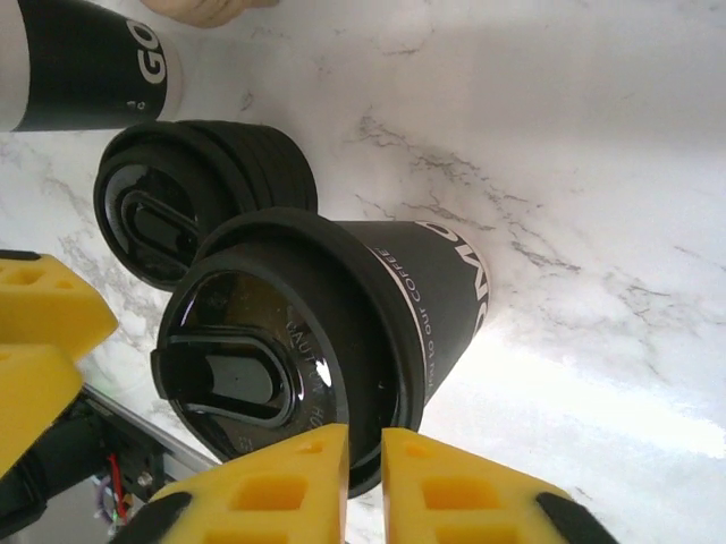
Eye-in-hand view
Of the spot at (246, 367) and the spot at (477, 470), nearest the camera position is the spot at (477, 470).
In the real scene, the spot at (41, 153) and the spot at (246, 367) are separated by 41.9cm, point to point.
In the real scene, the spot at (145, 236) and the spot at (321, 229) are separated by 13.3cm, point to point.
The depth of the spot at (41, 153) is 41.6cm.
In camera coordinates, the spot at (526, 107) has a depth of 18.2cm.
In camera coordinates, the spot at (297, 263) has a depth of 11.3cm.
